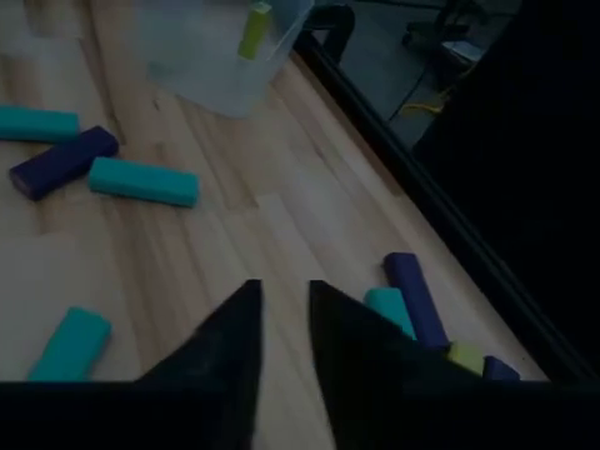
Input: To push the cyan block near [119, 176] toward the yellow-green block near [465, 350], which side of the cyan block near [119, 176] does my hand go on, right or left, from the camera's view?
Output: left
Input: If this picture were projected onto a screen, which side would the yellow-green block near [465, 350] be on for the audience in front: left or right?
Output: right
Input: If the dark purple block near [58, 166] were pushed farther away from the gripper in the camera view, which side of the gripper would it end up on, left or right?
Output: left
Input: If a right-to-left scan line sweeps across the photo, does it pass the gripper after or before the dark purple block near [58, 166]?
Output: before
